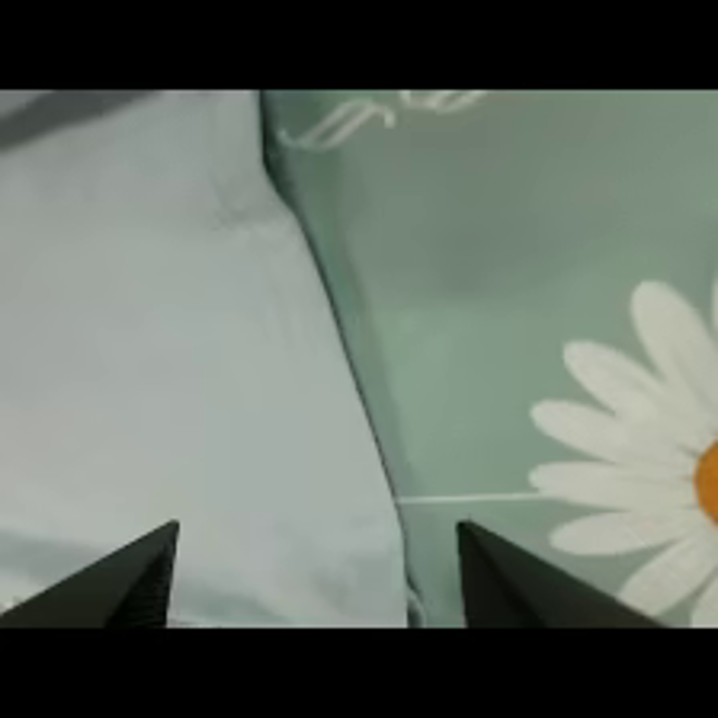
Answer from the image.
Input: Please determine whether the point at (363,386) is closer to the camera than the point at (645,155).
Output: no
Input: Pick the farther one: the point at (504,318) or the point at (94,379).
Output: the point at (94,379)
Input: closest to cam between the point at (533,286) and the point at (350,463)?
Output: the point at (533,286)
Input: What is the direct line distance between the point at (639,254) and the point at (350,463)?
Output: 4.4 in
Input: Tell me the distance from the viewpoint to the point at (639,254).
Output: 7.2 in
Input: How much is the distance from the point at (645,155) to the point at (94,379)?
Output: 8.1 in
